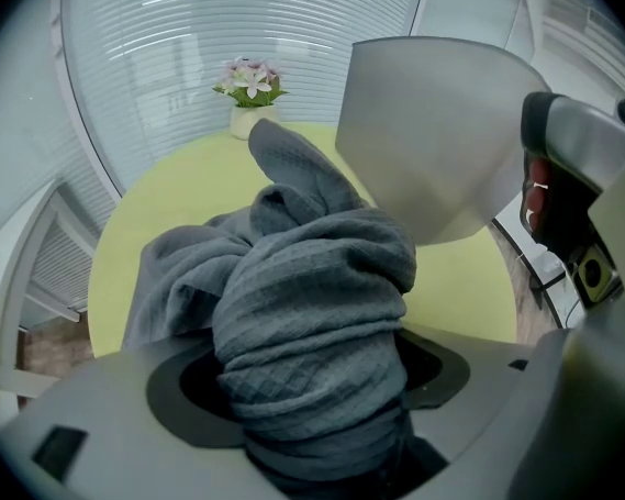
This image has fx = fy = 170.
(1) Could you figure out which of point x=372, y=109 and point x=422, y=192 is farther away?
Solution: Point x=372, y=109 sits farther back.
(2) From where this photo was taken, how far away is point x=207, y=133?
Solution: Around 40.3 centimetres.
(3) Which of point x=433, y=215 and point x=177, y=207 is at the front, depth-wise?
Solution: I'd say point x=433, y=215.
(4) What's the camera depth reading for point x=386, y=158?
Solution: Point x=386, y=158 sits about 20.5 centimetres away.
(5) Find the distance between point x=265, y=108 and the camera.
Solution: Maybe 30.7 centimetres.
(6) Length of the straight line joining point x=207, y=133 and point x=433, y=215?
Solution: Straight line: 62.4 centimetres.
